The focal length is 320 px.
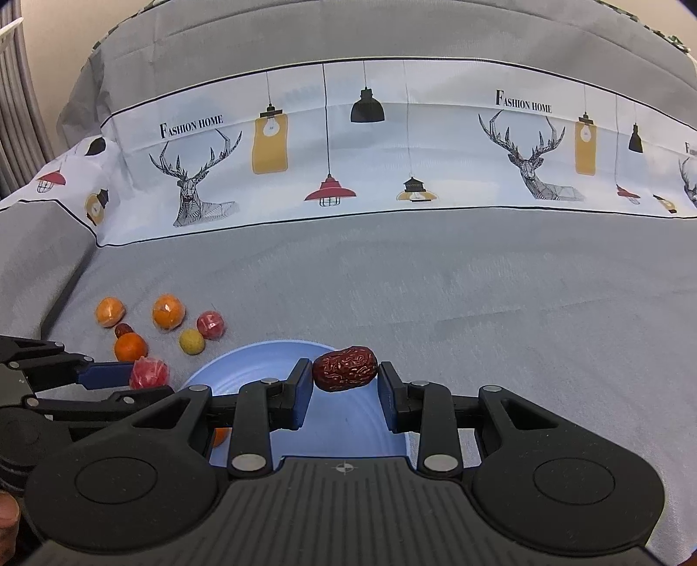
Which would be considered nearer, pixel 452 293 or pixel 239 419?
pixel 239 419

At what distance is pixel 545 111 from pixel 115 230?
33.36 inches

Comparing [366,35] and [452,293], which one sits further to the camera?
[366,35]

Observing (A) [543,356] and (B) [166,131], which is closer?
(A) [543,356]

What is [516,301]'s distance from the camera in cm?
31.6

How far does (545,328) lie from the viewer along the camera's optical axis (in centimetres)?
28.6

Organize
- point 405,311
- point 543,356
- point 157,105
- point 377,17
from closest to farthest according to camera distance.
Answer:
point 543,356 < point 405,311 < point 377,17 < point 157,105

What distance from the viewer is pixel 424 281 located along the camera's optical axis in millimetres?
352

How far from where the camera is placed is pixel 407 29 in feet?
1.344

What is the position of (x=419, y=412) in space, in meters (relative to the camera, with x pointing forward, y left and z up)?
(0.093, -0.022, -0.037)

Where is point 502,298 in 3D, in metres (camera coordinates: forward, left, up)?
(0.321, -0.167, -0.007)

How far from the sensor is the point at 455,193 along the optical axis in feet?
1.576

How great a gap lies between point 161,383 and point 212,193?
0.420 m

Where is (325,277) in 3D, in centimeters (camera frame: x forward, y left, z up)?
(36.9, 2.4, 1.6)

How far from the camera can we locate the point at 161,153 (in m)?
0.511

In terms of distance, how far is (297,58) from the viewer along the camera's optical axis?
1.456ft

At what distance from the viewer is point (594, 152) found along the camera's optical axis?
0.479m

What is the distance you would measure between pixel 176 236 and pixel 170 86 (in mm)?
293

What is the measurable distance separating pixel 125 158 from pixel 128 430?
2.199 ft

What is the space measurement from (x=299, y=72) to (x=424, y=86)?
213 millimetres

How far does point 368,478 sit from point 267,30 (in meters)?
0.616

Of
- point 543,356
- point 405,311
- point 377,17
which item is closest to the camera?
point 543,356

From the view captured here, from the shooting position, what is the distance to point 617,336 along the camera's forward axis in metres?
0.261
